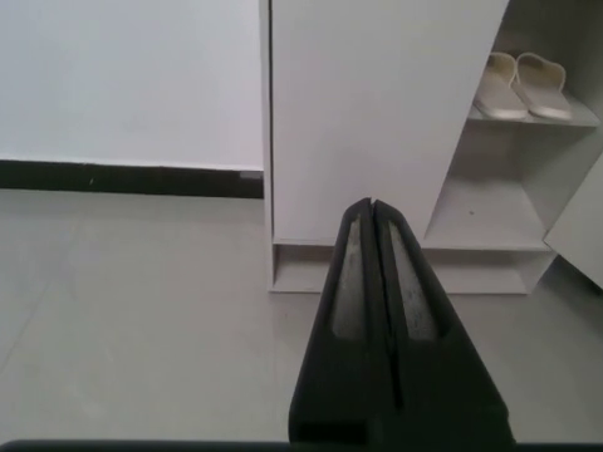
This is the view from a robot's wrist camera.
the spot at [320, 165] distance from lens - 542 millimetres
farther of the spot at [25, 226] and the spot at [147, 404] - the spot at [25, 226]
closer to viewer the spot at [147, 322] vs the spot at [405, 137] - the spot at [405, 137]
viewer distance to the spot at [103, 109] - 804 millimetres
the spot at [60, 160] depth value - 878 millimetres
